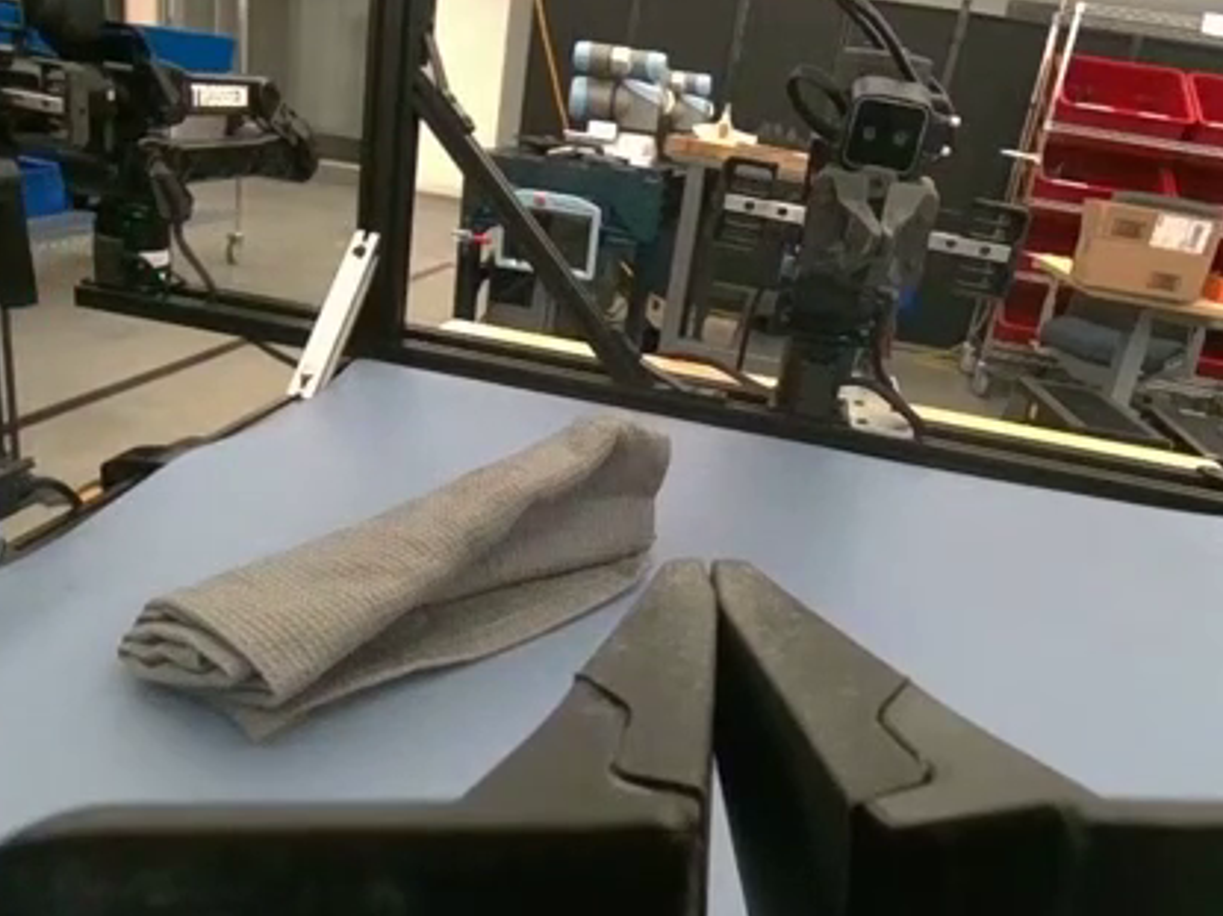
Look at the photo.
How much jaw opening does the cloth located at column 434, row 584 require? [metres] The cloth located at column 434, row 584: about 0.069 metres.
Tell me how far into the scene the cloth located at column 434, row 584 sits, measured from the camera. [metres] Roughly 0.398 metres.
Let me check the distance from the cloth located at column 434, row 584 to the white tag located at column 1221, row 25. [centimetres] They're about 384.6 centimetres apart.
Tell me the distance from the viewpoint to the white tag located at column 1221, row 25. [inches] About 126.8 inches from the camera.
